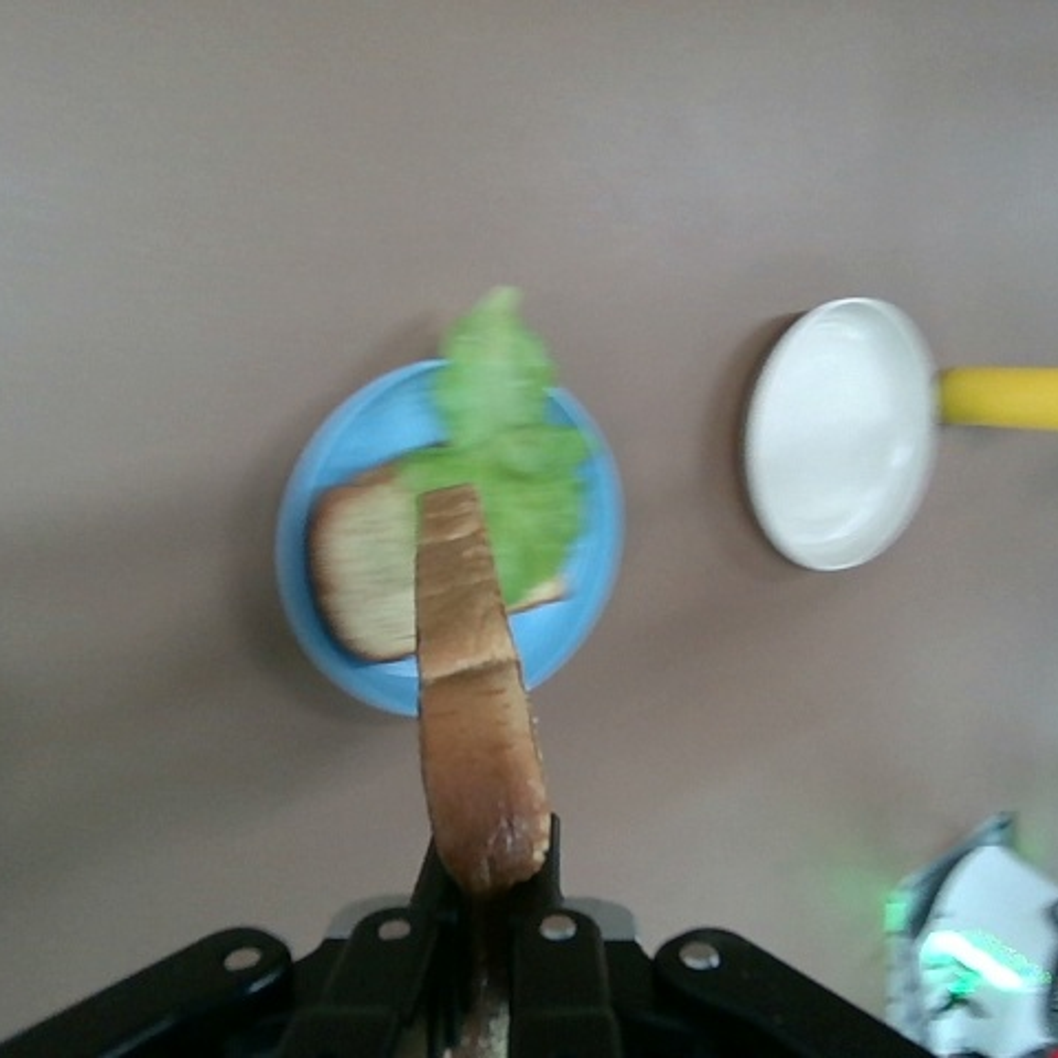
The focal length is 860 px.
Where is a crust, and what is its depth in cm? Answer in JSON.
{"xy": [481, 748], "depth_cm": 13.5}
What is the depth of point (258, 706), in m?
0.450
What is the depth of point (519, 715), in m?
0.141
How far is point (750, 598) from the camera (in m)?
0.640
